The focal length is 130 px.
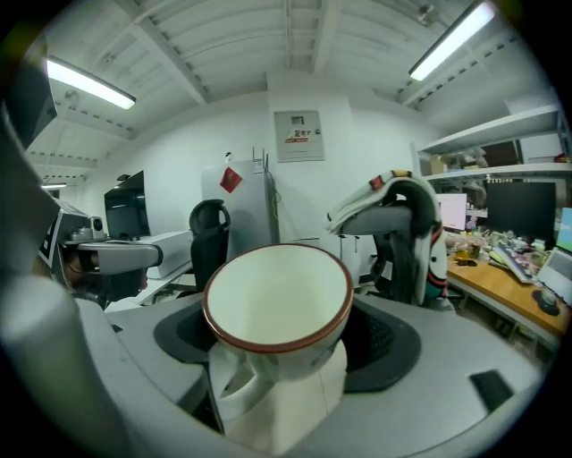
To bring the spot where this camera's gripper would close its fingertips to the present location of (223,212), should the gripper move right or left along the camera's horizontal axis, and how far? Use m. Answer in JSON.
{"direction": "left", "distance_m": 0.300}

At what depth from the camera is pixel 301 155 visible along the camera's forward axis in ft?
4.057

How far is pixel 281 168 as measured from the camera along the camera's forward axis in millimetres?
1263

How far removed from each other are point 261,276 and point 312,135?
152.7 cm

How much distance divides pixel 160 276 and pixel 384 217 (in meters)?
1.175

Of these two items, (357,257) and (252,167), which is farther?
(357,257)

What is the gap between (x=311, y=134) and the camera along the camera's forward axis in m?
1.199

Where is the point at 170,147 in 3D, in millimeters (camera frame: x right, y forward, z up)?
(-1599, 1451, 1184)

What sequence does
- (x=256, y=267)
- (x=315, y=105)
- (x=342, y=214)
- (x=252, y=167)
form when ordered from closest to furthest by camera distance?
1. (x=256, y=267)
2. (x=342, y=214)
3. (x=252, y=167)
4. (x=315, y=105)

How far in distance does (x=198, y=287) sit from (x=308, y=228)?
108.0cm

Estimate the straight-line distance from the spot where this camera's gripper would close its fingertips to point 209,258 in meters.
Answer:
0.590

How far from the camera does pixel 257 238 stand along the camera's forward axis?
40.29 inches

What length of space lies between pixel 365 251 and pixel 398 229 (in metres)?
1.389

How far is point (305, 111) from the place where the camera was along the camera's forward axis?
1155mm

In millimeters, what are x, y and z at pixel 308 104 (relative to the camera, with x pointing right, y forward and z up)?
(304, 1139, 1348)

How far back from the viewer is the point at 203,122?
54.88 inches

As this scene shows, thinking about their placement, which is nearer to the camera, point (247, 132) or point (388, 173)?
point (388, 173)

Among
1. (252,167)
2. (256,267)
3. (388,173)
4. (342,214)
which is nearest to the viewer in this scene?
(256,267)

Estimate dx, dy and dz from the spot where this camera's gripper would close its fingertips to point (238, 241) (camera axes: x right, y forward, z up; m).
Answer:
(-0.324, 0.917, -0.043)

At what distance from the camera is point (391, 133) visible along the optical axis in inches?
52.52

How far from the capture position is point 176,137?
1427 mm

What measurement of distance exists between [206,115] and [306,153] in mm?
1499

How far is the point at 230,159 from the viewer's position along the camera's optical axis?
1039mm

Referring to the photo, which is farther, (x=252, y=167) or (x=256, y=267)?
(x=252, y=167)

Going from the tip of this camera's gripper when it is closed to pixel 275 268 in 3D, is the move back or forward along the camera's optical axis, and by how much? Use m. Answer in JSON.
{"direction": "back", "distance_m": 0.024}

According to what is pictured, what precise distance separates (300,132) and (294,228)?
3.242 feet

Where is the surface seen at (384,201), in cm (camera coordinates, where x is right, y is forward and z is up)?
(32.1, 35.3, 8.4)
